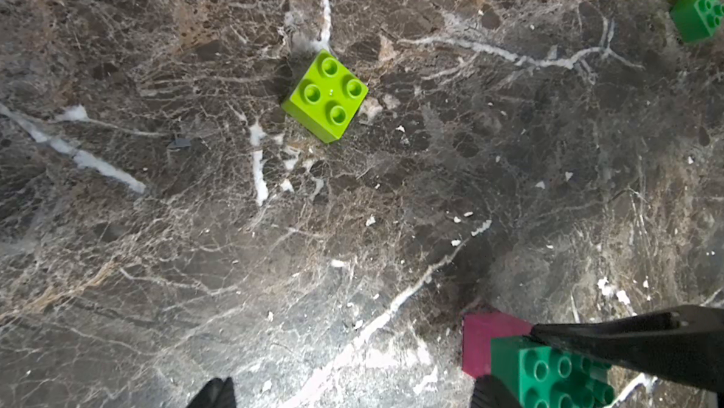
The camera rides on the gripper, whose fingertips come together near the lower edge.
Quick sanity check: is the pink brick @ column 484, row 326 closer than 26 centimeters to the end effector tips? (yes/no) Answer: yes
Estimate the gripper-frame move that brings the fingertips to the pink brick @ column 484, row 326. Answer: 8.1 centimeters right, 10.0 centimeters down, 11.0 centimeters forward
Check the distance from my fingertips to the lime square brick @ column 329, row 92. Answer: 13.8 centimeters
